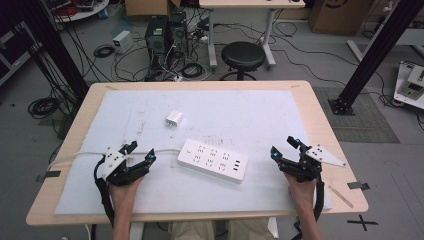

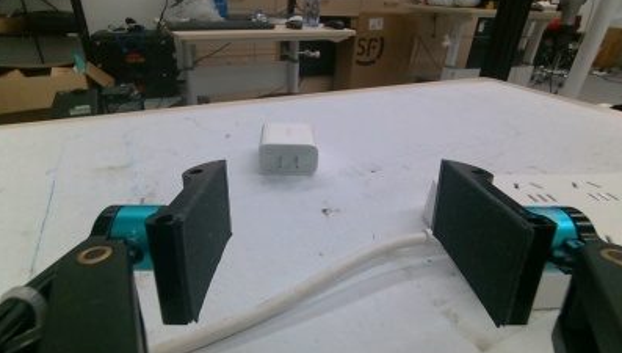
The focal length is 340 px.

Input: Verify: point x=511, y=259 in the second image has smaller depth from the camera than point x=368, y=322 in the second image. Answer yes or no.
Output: Yes.
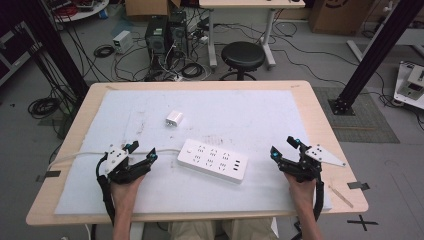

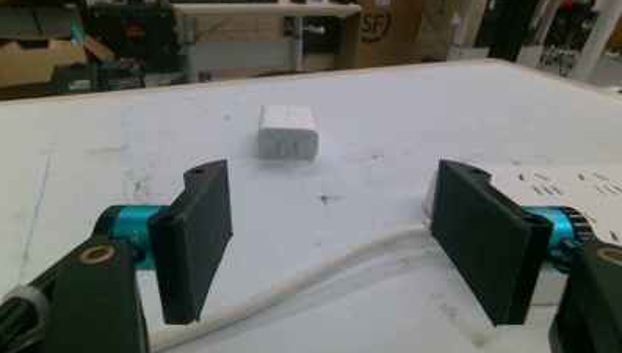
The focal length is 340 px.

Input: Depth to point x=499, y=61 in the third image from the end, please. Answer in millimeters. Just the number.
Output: 1351
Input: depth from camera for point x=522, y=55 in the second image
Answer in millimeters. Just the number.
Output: 2386
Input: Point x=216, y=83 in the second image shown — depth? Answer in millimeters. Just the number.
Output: 1844
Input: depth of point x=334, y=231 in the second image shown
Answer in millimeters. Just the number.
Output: 219
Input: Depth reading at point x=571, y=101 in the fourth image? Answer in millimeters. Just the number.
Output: 453
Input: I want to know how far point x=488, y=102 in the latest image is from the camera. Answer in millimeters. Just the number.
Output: 422
